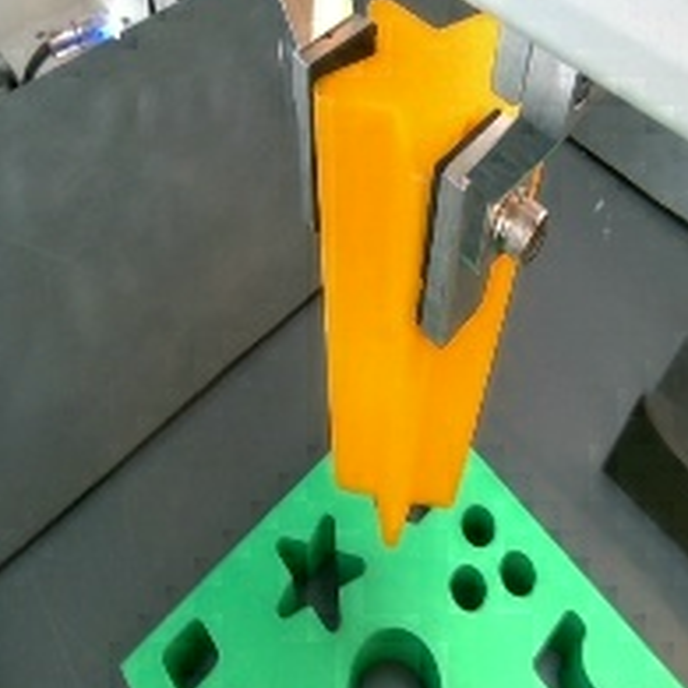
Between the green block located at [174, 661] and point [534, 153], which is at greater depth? Looks like the green block located at [174, 661].
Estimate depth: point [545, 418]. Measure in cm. Roughly 44.5 centimetres.
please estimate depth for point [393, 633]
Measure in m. About 0.327 metres.
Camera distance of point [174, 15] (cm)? That's 44.0 centimetres.
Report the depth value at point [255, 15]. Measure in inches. Depth: 18.5 inches.
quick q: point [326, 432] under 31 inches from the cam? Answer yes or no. Yes.
